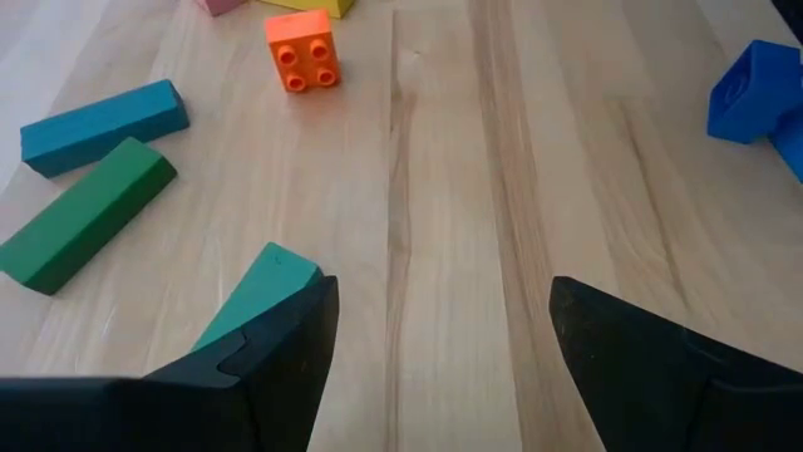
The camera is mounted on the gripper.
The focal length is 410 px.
Question: Is the gripper located right or left of the orange cube at pixel 296,32 in the camera view?
Answer: right

Question: Looking at this photo, which direction (right or left) should the gripper shift to avoid the green bar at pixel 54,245?
Answer: right

Question: which way would the small blue square block at pixel 757,93 have to go, left or right, to be in the middle of the frame horizontally?
Answer: left

Question: Is 3 centimetres of forward travel enough to carry the fingertips beyond the point where they line up with the green bar? Answer yes or no.
Answer: no

Question: Advancing 6 centimetres: do the gripper fingertips pass the small blue square block at pixel 757,93? Answer yes or no.
Answer: no

